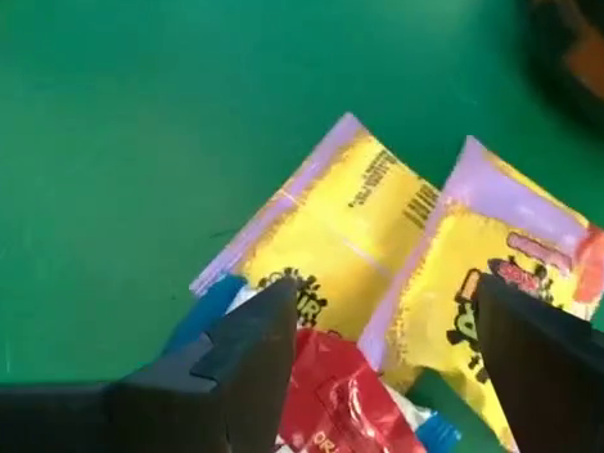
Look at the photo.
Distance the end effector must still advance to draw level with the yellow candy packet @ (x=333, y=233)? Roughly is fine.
4 centimetres
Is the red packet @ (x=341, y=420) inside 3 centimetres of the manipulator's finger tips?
No
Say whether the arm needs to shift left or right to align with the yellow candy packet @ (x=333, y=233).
Left
